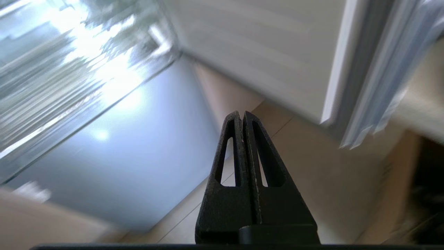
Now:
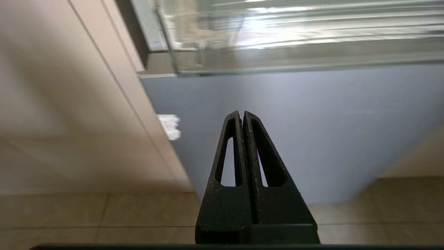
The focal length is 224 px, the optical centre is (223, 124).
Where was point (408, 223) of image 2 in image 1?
[330, 159]
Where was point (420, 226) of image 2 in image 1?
[339, 158]
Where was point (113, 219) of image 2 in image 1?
out of view
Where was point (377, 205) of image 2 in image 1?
[306, 156]
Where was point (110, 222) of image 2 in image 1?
out of view
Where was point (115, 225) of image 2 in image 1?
out of view
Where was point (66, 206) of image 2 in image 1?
out of view
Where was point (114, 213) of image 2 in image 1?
out of view
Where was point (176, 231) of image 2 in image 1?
out of view
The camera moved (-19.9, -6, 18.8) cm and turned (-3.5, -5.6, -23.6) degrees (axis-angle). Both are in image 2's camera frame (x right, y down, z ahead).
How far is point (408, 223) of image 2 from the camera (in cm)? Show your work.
In image 1: (330, 159)
Lens distortion: small
Without the rotation = (330, 159) rotated by (3.5, 5.6, 23.6) degrees = (334, 193)
Shift in x = 334 - 408 = -74 px
Pixels from centre = 334 - 223 = 111 px
Depth = (focal length · move right - pixels from centre · move ahead) / shift = (224 · (-19.9) - 111 · 18.8) / (-74) = (-4457.6 - 2086.8) / (-74) = -6544.4 / (-74) = 88.4 cm
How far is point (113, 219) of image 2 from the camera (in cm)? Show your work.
In image 1: out of view, so can't triangulate
Estimated depth ≈ 98.5 cm
